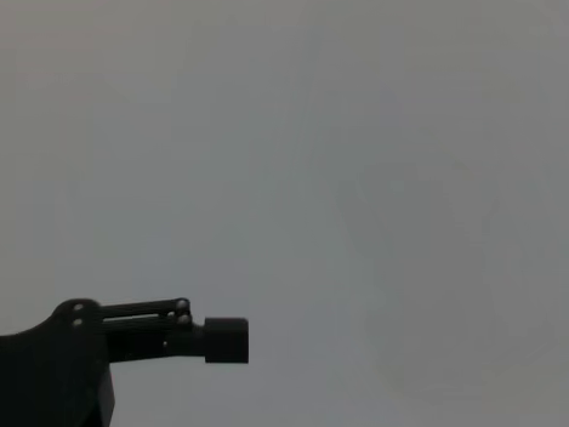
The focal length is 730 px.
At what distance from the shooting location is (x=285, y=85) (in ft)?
1.49

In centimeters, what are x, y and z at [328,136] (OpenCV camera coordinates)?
(2.7, -4.7, 45.1)

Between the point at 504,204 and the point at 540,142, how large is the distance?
0.04m

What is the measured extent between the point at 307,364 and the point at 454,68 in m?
0.23

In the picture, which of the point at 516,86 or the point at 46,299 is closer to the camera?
the point at 516,86

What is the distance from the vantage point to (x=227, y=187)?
1.656ft

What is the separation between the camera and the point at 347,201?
0.46 meters

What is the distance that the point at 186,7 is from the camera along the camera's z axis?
0.47m

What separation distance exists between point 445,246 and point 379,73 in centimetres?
10.8

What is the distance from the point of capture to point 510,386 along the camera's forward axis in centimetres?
44.2

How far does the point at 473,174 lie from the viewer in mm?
410

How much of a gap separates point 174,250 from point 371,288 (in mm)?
163

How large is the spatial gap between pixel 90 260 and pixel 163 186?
11.4 centimetres

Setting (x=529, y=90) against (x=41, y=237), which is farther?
(x=41, y=237)

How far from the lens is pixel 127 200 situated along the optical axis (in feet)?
1.83

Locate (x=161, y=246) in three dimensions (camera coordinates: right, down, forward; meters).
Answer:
(-0.094, 0.025, 0.557)

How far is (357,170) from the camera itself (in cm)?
44.8

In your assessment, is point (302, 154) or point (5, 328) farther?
point (5, 328)

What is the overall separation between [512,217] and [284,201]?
146 mm

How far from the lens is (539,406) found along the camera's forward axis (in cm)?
43.7

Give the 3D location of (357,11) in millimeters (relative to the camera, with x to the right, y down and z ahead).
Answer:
(40, -112, 415)
